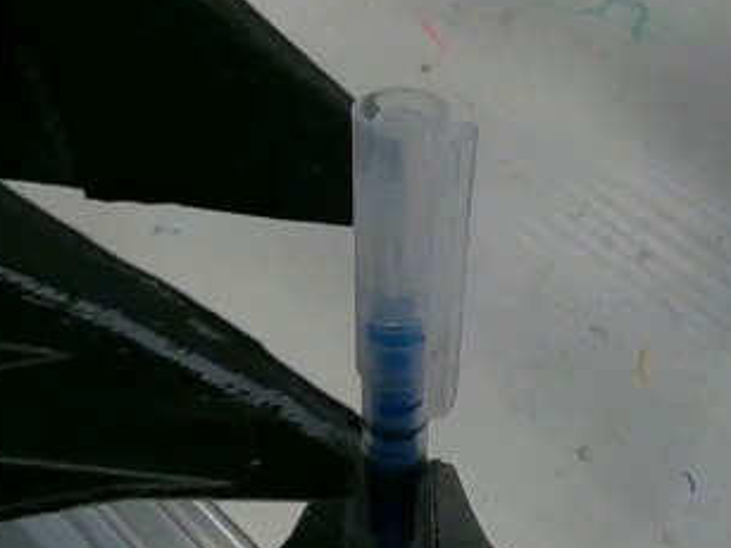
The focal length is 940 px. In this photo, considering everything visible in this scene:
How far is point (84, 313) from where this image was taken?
9.5 centimetres

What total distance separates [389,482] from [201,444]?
2.8cm

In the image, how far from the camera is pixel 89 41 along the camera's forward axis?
136 mm

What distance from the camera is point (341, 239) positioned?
0.312 meters

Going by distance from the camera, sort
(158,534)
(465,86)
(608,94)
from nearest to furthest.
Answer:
(608,94)
(465,86)
(158,534)

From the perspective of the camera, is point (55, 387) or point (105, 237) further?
point (105, 237)

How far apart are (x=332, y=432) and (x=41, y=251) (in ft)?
0.124

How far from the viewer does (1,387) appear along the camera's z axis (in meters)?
0.103

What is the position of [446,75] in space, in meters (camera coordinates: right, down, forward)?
(0.024, -0.059, 0.280)

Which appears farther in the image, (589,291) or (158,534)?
(158,534)

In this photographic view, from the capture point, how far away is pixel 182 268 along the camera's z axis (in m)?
0.363

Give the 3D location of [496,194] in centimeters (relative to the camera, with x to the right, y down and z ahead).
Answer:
(3.8, -2.3, 27.3)

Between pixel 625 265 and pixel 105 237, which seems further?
pixel 105 237

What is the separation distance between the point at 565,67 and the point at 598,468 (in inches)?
4.42

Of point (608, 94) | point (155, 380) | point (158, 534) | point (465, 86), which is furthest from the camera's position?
point (158, 534)

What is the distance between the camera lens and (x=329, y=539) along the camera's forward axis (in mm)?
102

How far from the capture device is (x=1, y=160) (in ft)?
0.512

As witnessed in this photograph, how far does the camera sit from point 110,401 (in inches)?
4.07

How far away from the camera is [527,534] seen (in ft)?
0.918

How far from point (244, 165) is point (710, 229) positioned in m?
0.140

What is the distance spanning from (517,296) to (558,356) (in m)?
0.021

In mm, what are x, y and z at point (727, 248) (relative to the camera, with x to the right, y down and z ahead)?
(92, -6, 234)
